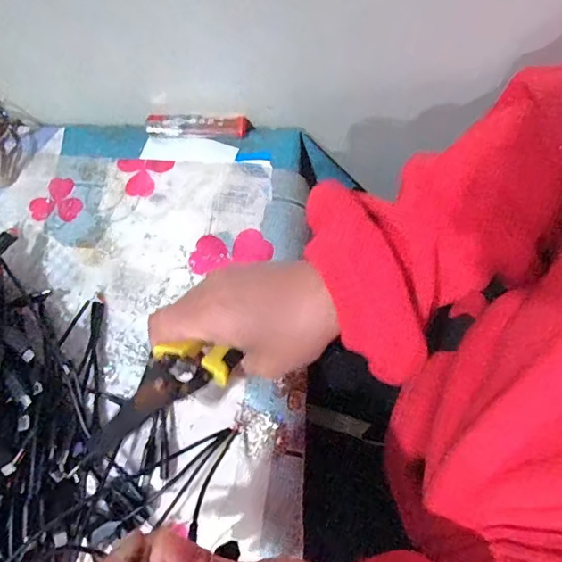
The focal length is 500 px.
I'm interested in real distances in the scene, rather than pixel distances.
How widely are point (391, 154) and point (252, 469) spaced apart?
0.30m

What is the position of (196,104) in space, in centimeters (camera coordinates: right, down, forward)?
(-7.3, -15.2, 43.0)

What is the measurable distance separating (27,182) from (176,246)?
0.470ft

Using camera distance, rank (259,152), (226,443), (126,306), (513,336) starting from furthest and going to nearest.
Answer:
(259,152)
(126,306)
(226,443)
(513,336)

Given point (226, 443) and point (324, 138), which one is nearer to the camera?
point (226, 443)

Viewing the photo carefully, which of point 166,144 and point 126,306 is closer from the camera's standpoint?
point 126,306

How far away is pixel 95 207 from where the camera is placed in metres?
0.41

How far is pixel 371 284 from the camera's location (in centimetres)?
27.3

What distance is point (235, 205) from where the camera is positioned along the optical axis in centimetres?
40.3

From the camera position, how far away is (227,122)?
1.373 ft

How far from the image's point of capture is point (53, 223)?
1.327ft

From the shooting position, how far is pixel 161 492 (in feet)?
1.09

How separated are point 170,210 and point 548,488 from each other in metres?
0.31

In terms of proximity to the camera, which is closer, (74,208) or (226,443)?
(226,443)

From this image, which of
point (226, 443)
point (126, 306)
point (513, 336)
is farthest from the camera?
point (126, 306)

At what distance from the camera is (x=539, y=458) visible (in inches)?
9.12

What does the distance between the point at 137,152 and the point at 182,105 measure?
0.06 metres

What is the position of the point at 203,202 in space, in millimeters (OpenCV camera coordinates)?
(-62, -64, 404)

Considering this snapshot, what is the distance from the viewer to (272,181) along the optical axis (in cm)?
40.7

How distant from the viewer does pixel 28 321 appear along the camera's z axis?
351 mm

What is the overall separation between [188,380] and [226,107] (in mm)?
248

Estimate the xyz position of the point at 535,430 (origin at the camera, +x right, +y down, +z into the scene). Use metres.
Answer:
(0.120, 0.070, 0.236)

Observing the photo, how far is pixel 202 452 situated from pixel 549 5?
37.3cm
